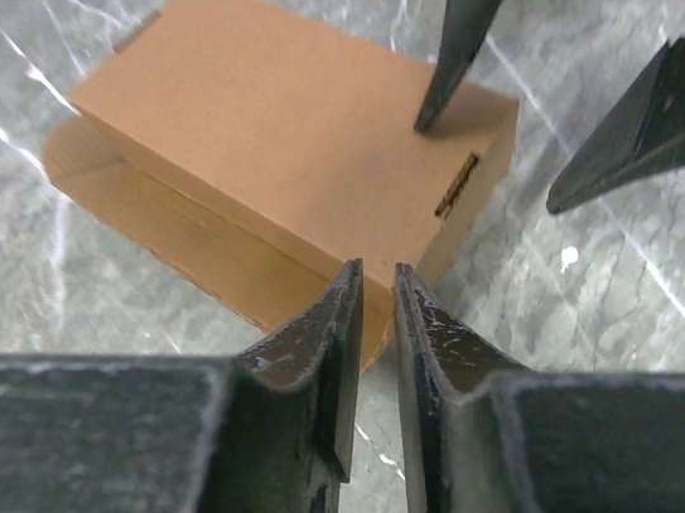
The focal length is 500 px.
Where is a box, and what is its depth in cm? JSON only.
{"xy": [242, 140], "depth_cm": 20.1}
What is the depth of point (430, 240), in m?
0.17
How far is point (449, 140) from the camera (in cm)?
19.1
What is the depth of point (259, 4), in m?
0.23
